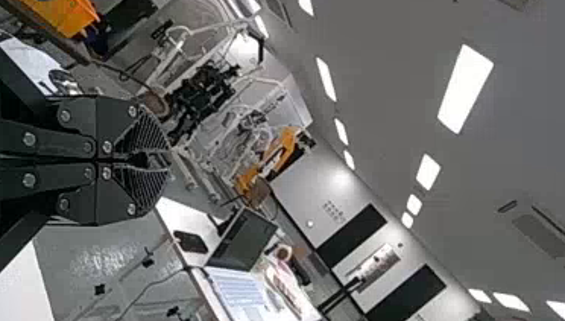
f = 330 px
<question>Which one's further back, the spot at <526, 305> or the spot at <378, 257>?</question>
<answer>spot at <378, 257></answer>
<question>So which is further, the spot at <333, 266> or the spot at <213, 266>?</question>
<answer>spot at <333, 266></answer>
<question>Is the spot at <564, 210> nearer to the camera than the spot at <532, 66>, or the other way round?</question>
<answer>spot at <532, 66></answer>
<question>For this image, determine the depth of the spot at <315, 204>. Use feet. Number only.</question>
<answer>27.9</answer>
